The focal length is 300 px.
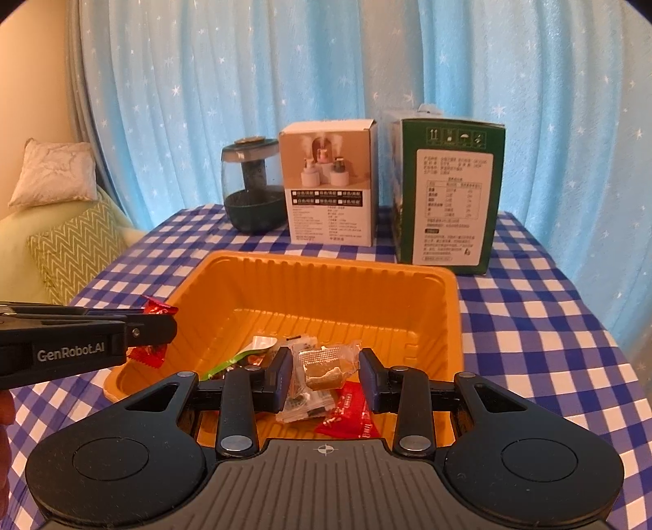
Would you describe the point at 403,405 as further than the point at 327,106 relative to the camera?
No

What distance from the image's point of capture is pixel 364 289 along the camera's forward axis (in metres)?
0.303

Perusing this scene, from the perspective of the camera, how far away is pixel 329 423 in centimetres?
21.1

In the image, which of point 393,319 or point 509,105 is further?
point 509,105

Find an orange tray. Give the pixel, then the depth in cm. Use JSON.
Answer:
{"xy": [326, 277], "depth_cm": 30.9}

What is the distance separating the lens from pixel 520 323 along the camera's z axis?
0.297 m

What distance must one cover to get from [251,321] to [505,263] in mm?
366

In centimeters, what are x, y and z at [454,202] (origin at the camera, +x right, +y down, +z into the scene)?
(15.4, -9.5, 33.2)

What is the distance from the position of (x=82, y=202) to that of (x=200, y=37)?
0.830m

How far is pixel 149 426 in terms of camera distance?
0.186 feet

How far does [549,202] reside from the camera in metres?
0.560

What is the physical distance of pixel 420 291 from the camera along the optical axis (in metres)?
0.286

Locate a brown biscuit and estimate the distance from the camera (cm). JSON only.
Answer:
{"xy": [324, 365], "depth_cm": 24.1}

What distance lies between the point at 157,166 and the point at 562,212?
132.5cm

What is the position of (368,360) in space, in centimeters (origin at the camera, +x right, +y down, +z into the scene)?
(1.7, 3.1, 11.8)

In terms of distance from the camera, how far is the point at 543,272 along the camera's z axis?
36.9cm

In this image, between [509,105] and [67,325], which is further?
[509,105]

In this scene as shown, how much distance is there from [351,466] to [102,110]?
4.887 feet

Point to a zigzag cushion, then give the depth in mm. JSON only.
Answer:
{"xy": [78, 249], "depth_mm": 877}

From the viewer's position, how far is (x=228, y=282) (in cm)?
34.5

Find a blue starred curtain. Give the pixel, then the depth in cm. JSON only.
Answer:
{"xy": [367, 61], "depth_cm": 48.0}
